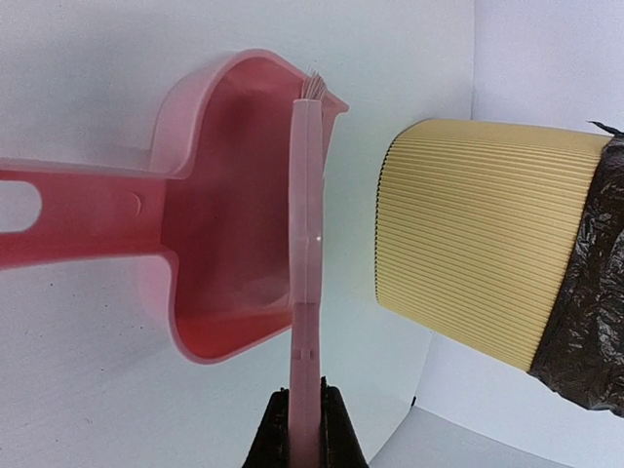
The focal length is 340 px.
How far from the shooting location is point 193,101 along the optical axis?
0.104 metres

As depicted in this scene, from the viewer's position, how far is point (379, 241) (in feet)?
0.977

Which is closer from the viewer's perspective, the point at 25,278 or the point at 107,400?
the point at 25,278

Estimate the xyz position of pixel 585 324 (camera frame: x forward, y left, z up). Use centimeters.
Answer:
(17.7, -20.2, -6.5)

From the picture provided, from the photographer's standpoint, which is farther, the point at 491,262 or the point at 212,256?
the point at 491,262

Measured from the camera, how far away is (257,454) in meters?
0.061

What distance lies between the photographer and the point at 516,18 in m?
0.431

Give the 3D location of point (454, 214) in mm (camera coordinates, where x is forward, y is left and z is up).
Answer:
(239, -114, 15)

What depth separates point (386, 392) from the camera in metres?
0.489

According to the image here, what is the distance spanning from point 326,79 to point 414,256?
0.164m

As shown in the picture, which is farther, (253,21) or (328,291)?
(328,291)

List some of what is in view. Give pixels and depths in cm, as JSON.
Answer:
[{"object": "brush", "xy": [309, 245], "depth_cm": 9.9}]

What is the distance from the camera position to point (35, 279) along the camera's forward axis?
9.6 cm

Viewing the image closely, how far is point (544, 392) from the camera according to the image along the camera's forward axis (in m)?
0.539

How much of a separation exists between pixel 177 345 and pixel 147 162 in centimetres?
7.4

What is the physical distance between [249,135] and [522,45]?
575 mm

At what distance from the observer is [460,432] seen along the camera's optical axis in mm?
678

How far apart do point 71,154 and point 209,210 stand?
70 mm
